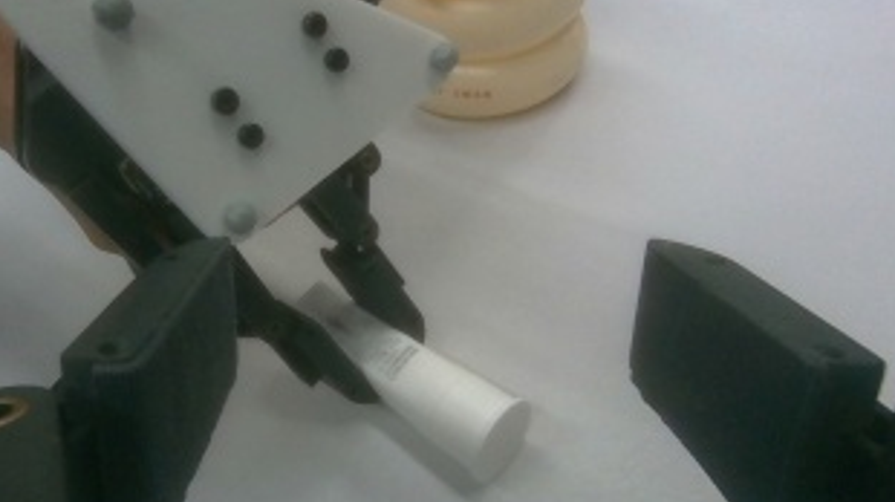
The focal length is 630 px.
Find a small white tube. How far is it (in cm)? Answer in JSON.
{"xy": [457, 408], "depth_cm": 18.1}
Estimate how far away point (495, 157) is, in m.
0.296
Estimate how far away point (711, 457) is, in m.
0.083
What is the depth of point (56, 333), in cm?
26.8
